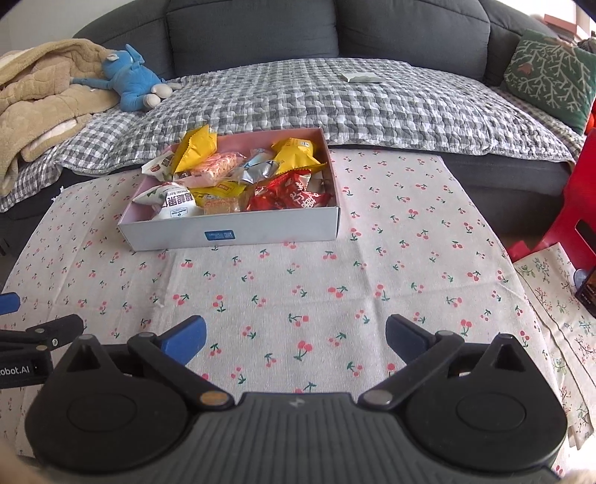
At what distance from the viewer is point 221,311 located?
24.9 centimetres

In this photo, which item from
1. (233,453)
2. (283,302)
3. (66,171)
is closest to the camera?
(233,453)

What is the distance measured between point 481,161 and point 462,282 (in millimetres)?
335

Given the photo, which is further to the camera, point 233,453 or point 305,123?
point 305,123

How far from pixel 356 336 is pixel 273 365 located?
7.4cm

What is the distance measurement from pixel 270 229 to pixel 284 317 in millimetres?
94

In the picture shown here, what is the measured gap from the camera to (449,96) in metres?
0.445

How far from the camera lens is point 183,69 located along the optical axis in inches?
28.86

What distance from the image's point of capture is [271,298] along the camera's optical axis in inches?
10.08

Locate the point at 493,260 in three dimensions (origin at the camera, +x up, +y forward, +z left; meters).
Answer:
(-0.009, 0.267, -0.233)

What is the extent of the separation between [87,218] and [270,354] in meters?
0.393

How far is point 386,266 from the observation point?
0.273 meters

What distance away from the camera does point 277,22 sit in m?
0.651

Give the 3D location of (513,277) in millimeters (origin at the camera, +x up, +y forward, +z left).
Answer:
(-29, 247, -253)

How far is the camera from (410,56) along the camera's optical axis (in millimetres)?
689

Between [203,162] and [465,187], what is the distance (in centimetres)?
50.8

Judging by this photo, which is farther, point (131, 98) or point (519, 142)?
point (131, 98)

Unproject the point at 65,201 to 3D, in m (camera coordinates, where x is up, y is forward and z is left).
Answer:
(0.106, 0.417, 0.473)

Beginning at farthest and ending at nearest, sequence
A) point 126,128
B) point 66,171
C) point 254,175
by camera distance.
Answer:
point 126,128 > point 66,171 > point 254,175

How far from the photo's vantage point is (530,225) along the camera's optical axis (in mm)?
572

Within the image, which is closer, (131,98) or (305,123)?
(305,123)

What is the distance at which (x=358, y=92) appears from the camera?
0.431 m

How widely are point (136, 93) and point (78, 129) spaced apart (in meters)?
0.199
